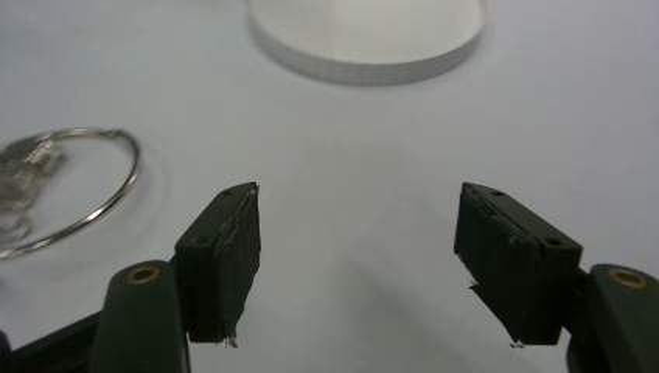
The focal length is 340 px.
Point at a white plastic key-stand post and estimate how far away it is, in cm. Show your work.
Position in the image: (350, 42)
Endpoints: (258, 42), (476, 42)
Size in the image = 476 - 258 = 218 px
Actual size: about 14.5 cm
Depth = focal length * actual size / size in the image = 340 * 14.5 / 218 = 22.6 cm
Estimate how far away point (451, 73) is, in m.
0.217
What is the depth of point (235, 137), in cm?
18.6
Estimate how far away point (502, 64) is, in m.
0.223
